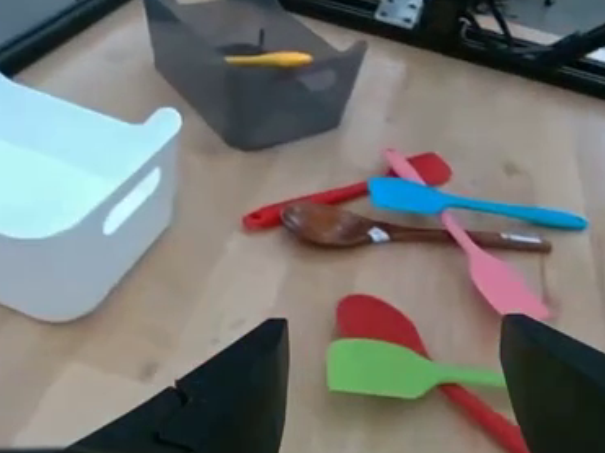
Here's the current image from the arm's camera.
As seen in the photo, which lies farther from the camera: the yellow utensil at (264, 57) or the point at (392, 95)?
the point at (392, 95)
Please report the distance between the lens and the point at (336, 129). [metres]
around 0.507 metres
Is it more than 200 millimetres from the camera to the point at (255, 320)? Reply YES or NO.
YES
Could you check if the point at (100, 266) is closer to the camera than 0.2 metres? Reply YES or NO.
NO
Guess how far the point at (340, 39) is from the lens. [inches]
around 25.7 inches
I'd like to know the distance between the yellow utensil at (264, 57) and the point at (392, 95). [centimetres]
around 19.0 centimetres
